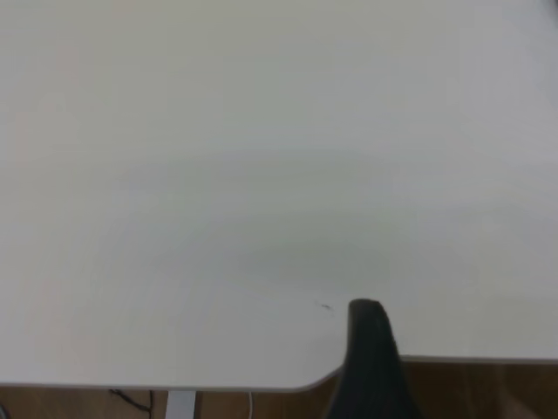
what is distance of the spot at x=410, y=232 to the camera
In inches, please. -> 16.4
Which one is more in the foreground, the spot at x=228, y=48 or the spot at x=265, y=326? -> spot at x=265, y=326
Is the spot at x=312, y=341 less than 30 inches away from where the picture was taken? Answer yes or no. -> Yes.
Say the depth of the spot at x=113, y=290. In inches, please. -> 15.9
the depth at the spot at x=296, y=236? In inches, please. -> 16.5
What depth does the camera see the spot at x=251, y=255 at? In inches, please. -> 16.3
